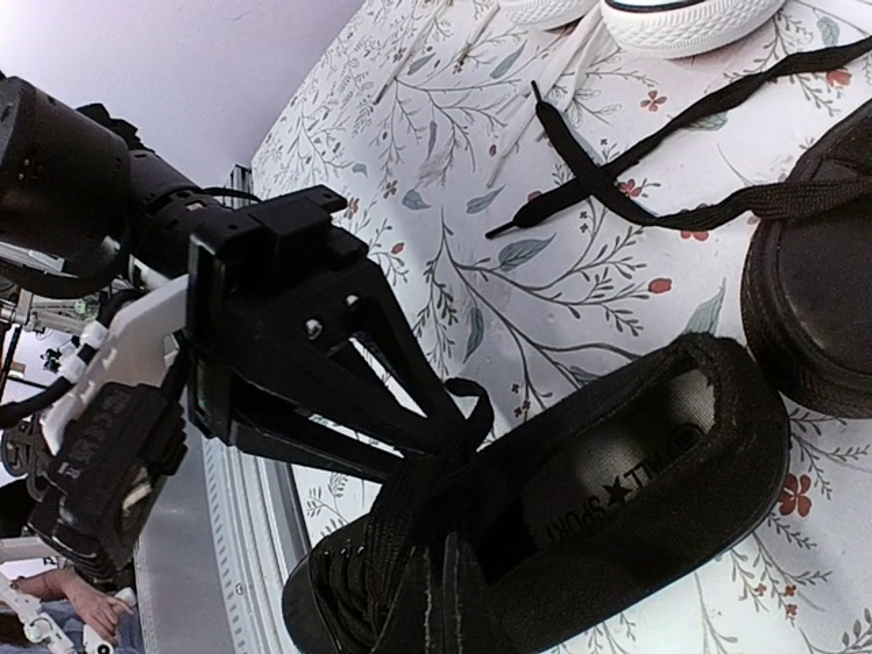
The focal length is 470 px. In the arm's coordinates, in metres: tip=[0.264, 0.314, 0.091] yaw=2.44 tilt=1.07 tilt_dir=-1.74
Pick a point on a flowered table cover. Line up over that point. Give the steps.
Flowered table cover: at (532, 312)
Spot straight below the gripper: (582, 538)
Error right in the picture ≈ -0.023 m
Error up in the picture ≈ 0.096 m
Picture right, in the arm's axes = (cos(yaw), sin(yaw)) = (cos(2.44), sin(2.44)) = (-0.764, 0.645)
Picture up, in the arm's axes = (-sin(yaw), cos(yaw)) = (-0.645, -0.764)
Move = error right * picture right + error up * picture up = -0.023 * (-0.764, 0.645) + 0.096 * (-0.645, -0.764) = (-0.044, -0.088) m
Goal = tip + move = (0.264, 0.314) + (-0.044, -0.088) = (0.220, 0.226) m
Distance to move = sqrt((-0.044)^2 + (-0.088)^2) = 0.098 m
Lined up before moving (within 0.02 m)? 0.098 >= 0.02, so no
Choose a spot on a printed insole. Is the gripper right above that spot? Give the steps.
Printed insole: at (594, 476)
Spot straight below the gripper: (582, 538)
Error right in the picture ≈ 0.007 m
Error up in the picture ≈ 0.021 m
Picture right, in the arm's axes = (cos(yaw), sin(yaw)) = (cos(2.44), sin(2.44)) = (-0.764, 0.645)
Picture up, in the arm's axes = (-sin(yaw), cos(yaw)) = (-0.645, -0.764)
Move = error right * picture right + error up * picture up = 0.007 * (-0.764, 0.645) + 0.021 * (-0.645, -0.764) = (-0.019, -0.012) m
Goal = tip + move = (0.264, 0.314) + (-0.019, -0.012) = (0.245, 0.302) m
Distance to move = sqrt((-0.019)^2 + (-0.012)^2) = 0.022 m
Lined up (within 0.02 m)? 0.022 >= 0.02, so no
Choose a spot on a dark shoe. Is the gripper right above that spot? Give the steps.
Dark shoe: at (807, 282)
Spot straight below the gripper: (582, 538)
Error right in the picture ≈ 0.085 m
Error up in the picture ≈ 0.054 m
Picture right, in the arm's axes = (cos(yaw), sin(yaw)) = (cos(2.44), sin(2.44)) = (-0.764, 0.645)
Picture up, in the arm's axes = (-sin(yaw), cos(yaw)) = (-0.645, -0.764)
Move = error right * picture right + error up * picture up = 0.085 * (-0.764, 0.645) + 0.054 * (-0.645, -0.764) = (-0.100, 0.014) m
Goal = tip + move = (0.264, 0.314) + (-0.100, 0.014) = (0.164, 0.328) m
Distance to move = sqrt((-0.100)^2 + 0.014^2) = 0.101 m
Lined up (within 0.02 m)? 0.101 >= 0.02, so no
